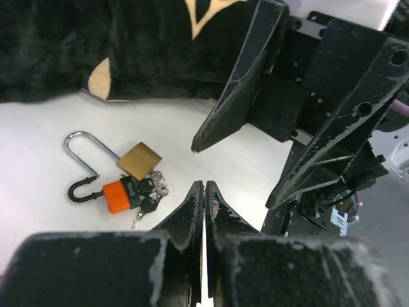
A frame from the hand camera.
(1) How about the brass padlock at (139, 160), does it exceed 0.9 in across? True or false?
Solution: True
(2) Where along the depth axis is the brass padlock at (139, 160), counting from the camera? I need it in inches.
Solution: Around 15.1 in
